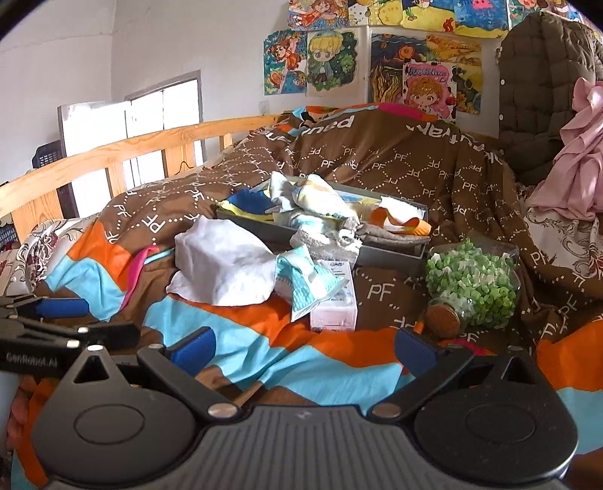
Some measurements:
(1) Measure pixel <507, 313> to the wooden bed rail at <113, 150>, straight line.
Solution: The distance is about 79.3 centimetres.
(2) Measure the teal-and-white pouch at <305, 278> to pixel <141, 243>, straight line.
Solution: The distance is about 27.1 centimetres.
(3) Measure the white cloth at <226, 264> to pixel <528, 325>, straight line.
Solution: The distance is about 35.2 centimetres.
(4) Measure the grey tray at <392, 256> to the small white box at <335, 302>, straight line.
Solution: The distance is about 12.3 centimetres.
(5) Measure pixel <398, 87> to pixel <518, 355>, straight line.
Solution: The distance is about 130.4 centimetres.
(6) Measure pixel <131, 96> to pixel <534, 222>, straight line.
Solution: The distance is about 259.2 centimetres.
